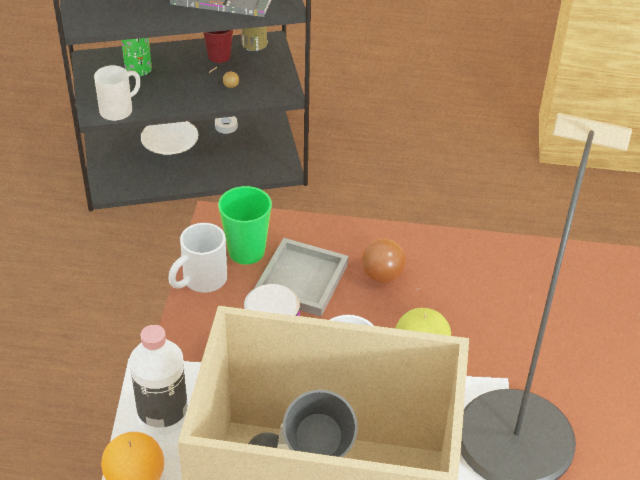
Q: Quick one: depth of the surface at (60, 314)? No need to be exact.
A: The distance between the camera and the surface at (60, 314) comes out to 256 centimetres.
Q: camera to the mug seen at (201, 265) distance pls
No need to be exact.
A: Along the camera's viewing axis, the mug seen at (201, 265) is 161 centimetres out.
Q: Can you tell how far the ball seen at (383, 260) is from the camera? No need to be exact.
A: The depth at the ball seen at (383, 260) is 163 centimetres.
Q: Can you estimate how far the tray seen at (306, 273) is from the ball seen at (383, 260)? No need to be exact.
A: The actual distance between the ball seen at (383, 260) and the tray seen at (306, 273) is close to 13 centimetres.
